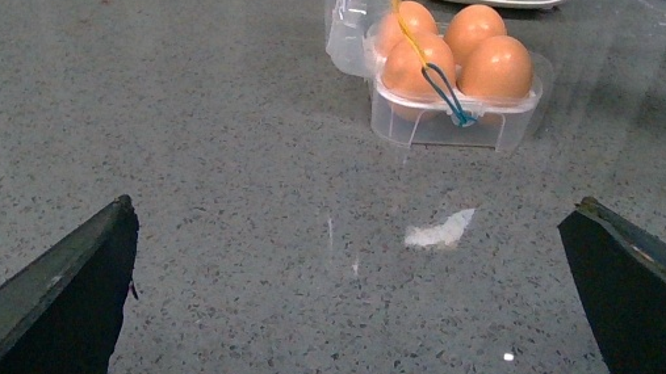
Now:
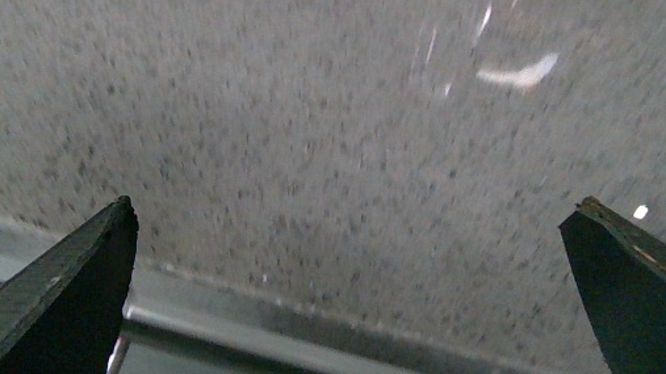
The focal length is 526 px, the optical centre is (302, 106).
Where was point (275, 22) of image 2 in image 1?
[166, 241]
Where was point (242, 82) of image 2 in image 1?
[136, 303]
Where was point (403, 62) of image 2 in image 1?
[284, 256]
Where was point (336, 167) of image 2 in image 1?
[228, 370]
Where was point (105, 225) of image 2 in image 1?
on the gripper
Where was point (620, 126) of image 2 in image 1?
[479, 278]
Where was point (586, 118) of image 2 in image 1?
[449, 277]
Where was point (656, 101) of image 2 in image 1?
[506, 249]
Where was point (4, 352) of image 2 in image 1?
on the gripper
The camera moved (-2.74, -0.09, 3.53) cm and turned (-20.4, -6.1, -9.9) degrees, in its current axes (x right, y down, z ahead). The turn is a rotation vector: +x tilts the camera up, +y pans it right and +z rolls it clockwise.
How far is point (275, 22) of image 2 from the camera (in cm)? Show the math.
Match in image 1: (166, 241)
Lens distortion: small
Corrected for the turn = (166, 241) rotated by (20.4, 6.1, 9.9) degrees = (222, 31)
Parallax in x = 222 - 275 = -53 px
Pixels from centre = 222 - 302 = -80 px
Depth = (focal length * move right - pixels from centre * move ahead) / parallax = (526 * (-2.74) - (-80) * 3.53) / (-53) = (-1441.24 - (-282.4)) / (-53) = -1158.84 / (-53) = 21.9 cm
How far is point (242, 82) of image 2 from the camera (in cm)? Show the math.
Match in image 1: (136, 303)
Lens distortion: small
Corrected for the turn = (136, 303) rotated by (20.4, 6.1, 9.9) degrees = (190, 82)
Parallax in x = 190 - 242 = -52 px
Pixels from centre = 190 - 302 = -112 px
Depth = (focal length * move right - pixels from centre * move ahead) / parallax = (526 * (-2.74) - (-112) * 3.53) / (-52) = (-1441.24 - (-395.36)) / (-52) = -1045.88 / (-52) = 20.1 cm
